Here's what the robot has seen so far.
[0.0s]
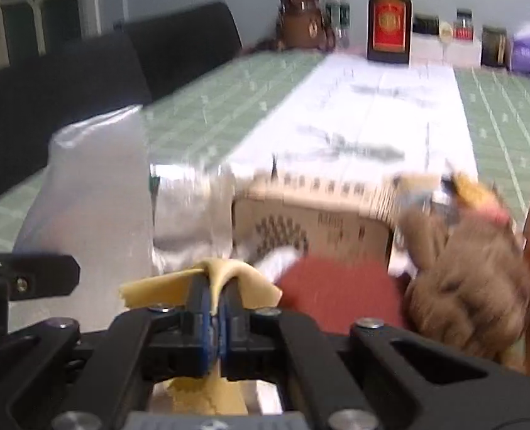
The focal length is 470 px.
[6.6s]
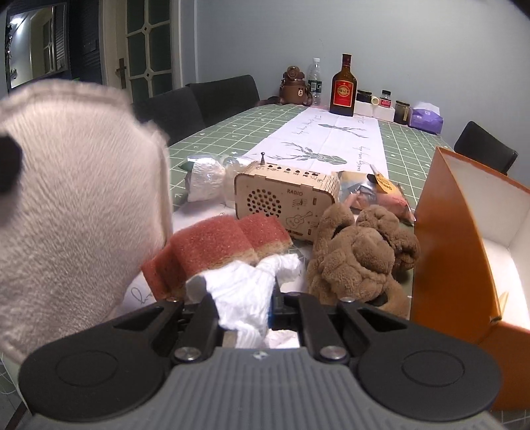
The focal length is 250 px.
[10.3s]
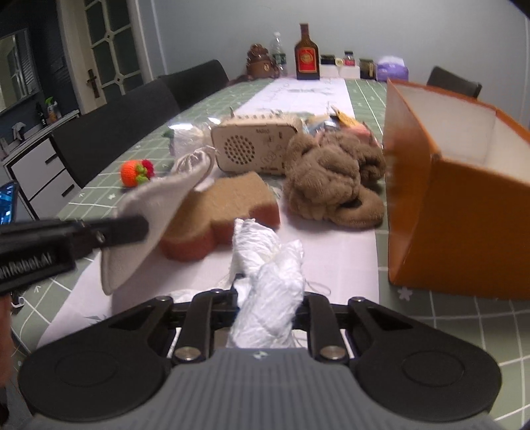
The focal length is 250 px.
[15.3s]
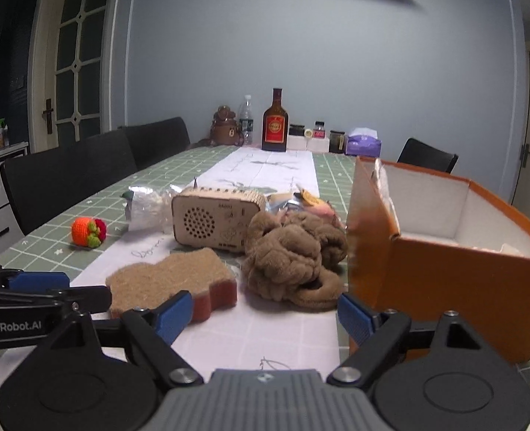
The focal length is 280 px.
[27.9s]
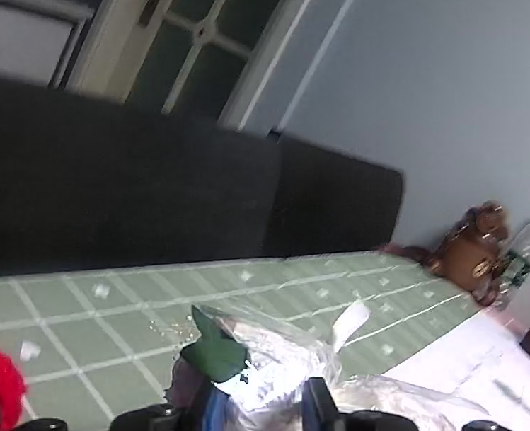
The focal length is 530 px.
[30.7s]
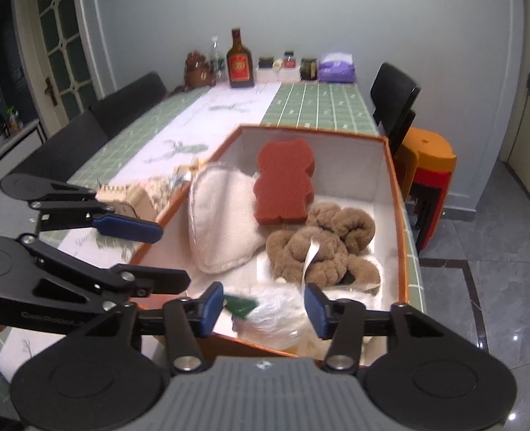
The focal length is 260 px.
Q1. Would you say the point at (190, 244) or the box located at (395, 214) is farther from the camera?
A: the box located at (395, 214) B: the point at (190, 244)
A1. B

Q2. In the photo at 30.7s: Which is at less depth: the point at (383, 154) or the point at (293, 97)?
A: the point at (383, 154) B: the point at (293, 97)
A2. A

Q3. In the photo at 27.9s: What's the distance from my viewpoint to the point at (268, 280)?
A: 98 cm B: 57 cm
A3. B

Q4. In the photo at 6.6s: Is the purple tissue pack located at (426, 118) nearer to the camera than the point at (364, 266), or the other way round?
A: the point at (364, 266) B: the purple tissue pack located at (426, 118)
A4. A

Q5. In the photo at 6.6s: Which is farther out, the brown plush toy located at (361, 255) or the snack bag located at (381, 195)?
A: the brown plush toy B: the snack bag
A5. B

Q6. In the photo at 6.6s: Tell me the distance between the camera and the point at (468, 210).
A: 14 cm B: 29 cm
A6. A

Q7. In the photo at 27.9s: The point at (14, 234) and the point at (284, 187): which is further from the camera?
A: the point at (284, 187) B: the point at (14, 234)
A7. A

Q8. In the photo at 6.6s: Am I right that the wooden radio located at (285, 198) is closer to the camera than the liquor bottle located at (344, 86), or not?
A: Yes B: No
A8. A

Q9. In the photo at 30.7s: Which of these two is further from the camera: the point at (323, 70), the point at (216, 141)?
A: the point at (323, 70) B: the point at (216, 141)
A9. A

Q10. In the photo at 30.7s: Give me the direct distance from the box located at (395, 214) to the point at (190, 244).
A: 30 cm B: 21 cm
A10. B

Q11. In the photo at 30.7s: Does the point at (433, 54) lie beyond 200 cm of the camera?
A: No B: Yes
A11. A

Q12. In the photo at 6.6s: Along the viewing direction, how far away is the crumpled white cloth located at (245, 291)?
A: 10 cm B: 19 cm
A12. A

